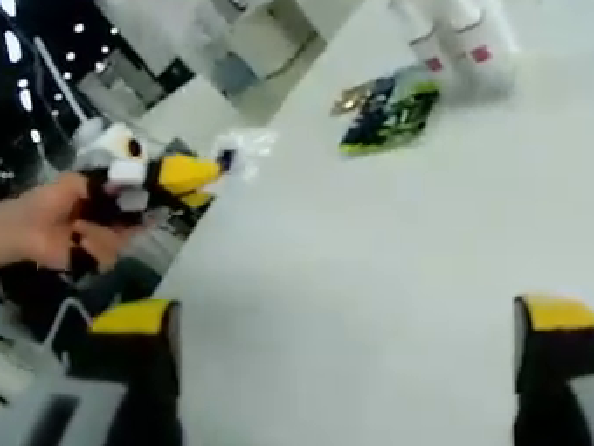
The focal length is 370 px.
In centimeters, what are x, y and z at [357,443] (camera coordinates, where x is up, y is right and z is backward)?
(-14.1, 3.1, -19.9)

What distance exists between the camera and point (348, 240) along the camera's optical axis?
319 millimetres

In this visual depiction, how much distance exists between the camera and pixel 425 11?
267 millimetres

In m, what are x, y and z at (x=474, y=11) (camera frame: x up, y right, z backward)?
(0.169, 0.144, -0.236)

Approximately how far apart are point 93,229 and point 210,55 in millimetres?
4343

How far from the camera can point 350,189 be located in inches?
14.21

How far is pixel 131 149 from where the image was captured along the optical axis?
34.5cm

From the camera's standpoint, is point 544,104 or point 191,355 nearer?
point 544,104

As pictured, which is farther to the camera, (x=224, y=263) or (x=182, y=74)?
(x=182, y=74)

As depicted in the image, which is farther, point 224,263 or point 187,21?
point 187,21

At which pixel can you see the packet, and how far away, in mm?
(388, 107), 400 mm

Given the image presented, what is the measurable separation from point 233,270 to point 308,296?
138 mm

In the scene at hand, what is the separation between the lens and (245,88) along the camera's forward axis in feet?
13.633

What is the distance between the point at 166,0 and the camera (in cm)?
373.5

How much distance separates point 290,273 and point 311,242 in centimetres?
3.7

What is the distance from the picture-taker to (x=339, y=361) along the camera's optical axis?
24.9 cm

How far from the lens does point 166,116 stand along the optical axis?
189.1cm

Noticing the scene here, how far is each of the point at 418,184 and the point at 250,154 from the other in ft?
0.467
